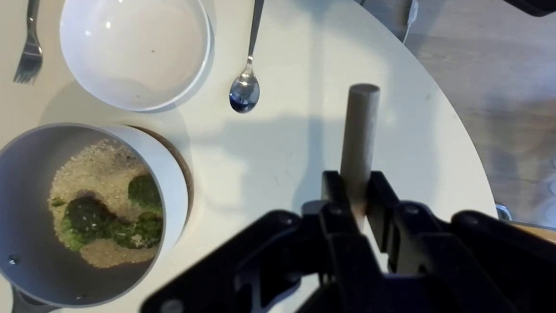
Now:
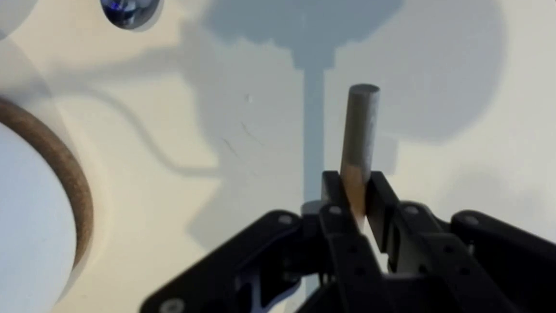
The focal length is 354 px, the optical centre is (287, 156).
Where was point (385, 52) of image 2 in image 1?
hidden
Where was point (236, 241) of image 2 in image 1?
on the gripper
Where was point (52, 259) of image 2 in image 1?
[181, 218]
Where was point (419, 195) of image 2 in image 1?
hidden
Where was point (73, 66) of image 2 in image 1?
[203, 125]
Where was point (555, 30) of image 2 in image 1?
[460, 141]
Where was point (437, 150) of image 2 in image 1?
hidden
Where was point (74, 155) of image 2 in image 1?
[190, 171]
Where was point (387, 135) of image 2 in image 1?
hidden
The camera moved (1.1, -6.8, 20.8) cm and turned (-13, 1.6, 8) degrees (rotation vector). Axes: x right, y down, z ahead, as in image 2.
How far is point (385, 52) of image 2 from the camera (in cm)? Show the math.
In image 1: hidden, so can't triangulate
Depth by eye: about 26.2 cm
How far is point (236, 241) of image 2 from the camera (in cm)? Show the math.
In image 1: it moves with the camera, so can't triangulate
Depth by eye: about 10.9 cm
